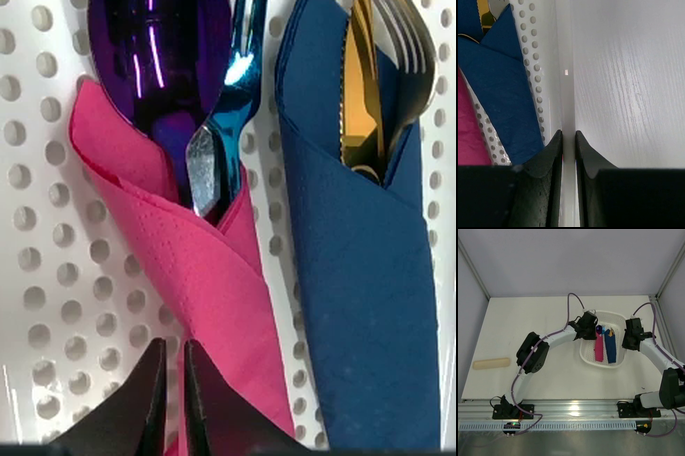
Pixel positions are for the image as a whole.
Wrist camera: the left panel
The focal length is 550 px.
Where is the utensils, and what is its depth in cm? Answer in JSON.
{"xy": [158, 35], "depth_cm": 14.4}
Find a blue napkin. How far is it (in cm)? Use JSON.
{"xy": [366, 272], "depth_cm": 19.5}
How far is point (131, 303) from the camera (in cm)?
18.2
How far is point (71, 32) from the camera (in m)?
0.156
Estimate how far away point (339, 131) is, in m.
0.190
